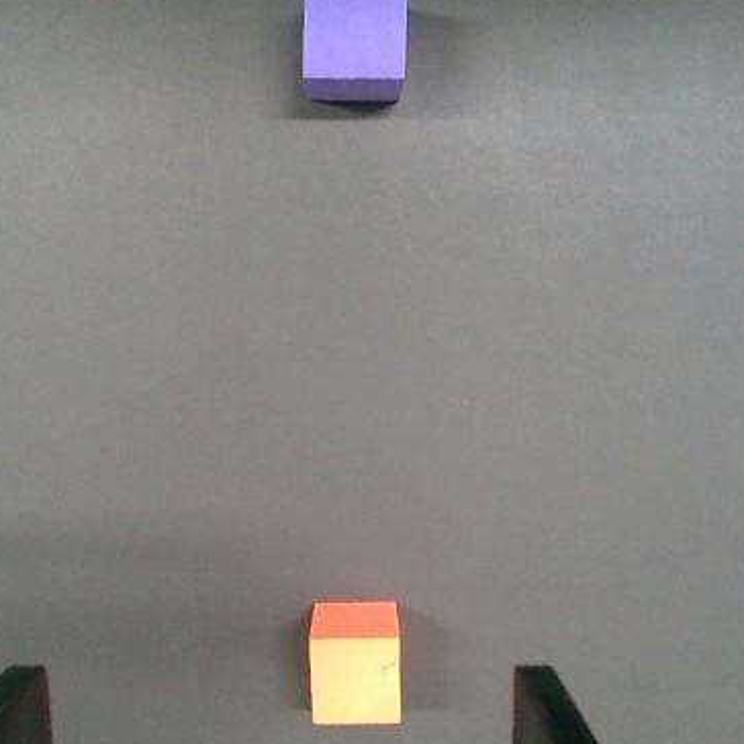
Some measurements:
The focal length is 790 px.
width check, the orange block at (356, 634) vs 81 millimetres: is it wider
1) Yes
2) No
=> 2) No
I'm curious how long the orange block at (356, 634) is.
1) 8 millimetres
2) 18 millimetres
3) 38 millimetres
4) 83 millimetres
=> 4) 83 millimetres
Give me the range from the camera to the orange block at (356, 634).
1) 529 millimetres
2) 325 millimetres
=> 1) 529 millimetres
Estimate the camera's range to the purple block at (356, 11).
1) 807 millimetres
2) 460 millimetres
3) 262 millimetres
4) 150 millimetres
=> 2) 460 millimetres
